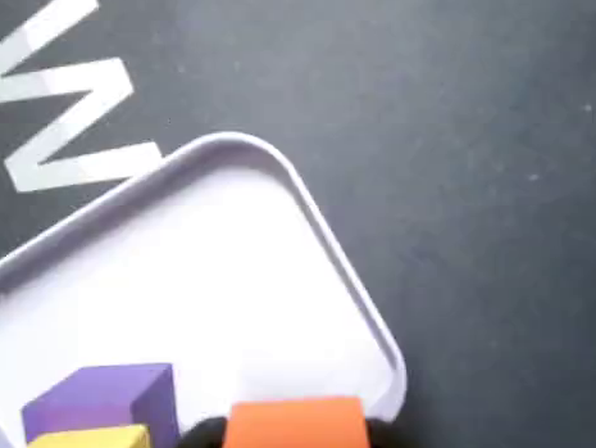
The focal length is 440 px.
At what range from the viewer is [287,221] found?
4.97 inches

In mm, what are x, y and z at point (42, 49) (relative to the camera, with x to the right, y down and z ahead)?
(-68, -47, 123)

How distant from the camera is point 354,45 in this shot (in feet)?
0.382

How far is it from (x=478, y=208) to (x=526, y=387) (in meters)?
0.052

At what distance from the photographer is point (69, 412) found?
4.23 inches

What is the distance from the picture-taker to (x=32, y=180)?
12.7 cm

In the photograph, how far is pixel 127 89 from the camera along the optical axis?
12.3 centimetres

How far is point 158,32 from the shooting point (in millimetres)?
121

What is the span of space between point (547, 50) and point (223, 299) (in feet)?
0.354

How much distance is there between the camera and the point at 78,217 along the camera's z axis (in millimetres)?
116

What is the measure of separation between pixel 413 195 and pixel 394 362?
4.6cm

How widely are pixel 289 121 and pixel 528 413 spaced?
0.105 metres

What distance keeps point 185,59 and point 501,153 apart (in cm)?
8.6

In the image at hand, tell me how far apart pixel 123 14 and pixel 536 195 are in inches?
4.66

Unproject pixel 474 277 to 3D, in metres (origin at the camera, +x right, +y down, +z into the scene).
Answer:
(0.048, 0.015, 0.119)

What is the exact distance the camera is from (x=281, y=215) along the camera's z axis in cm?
12.6

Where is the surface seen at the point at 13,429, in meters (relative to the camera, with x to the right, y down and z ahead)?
(-0.086, 0.062, 0.132)

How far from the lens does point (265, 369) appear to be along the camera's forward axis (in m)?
0.128
